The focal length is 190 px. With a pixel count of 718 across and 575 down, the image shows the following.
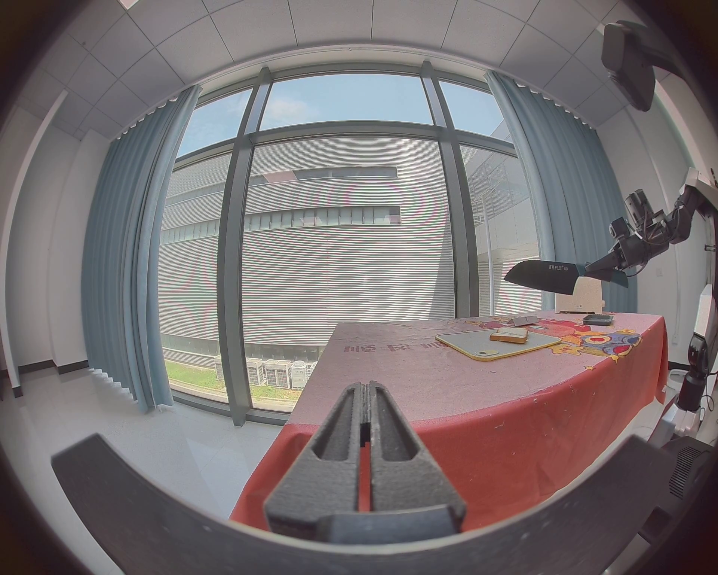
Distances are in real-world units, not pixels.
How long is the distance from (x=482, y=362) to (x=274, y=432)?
135.3 centimetres

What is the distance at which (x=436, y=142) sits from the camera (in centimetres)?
115.6

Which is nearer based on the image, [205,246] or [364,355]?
[364,355]

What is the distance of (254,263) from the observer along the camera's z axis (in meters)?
1.173

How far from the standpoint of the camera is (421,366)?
0.290 meters

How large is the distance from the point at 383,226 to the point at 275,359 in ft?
3.613

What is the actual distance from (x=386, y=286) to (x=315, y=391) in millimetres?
985

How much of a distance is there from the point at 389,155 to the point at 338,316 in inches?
44.36

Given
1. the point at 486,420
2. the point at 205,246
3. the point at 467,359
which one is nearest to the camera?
the point at 486,420

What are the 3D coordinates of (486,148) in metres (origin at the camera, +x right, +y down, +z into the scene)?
(0.989, -1.073, 1.125)

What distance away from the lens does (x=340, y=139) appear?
1.162 metres

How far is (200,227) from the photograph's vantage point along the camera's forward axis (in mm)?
1127

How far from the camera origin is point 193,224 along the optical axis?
1.129 metres

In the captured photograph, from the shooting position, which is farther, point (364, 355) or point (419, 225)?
point (419, 225)

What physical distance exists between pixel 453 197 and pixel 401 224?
0.385 m

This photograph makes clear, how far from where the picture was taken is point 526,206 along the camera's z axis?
1110 millimetres

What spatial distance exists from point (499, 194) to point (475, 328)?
46.90 inches

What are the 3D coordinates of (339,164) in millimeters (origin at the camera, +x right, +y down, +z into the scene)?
(-122, -822, 1162)

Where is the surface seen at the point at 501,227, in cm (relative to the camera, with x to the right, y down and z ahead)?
(99.1, -41.9, 112.6)

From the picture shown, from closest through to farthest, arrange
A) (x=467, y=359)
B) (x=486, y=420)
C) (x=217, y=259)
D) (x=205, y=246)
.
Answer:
(x=486, y=420), (x=467, y=359), (x=217, y=259), (x=205, y=246)

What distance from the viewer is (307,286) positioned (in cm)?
116.8

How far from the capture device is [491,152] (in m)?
1.137

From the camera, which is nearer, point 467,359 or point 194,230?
point 467,359
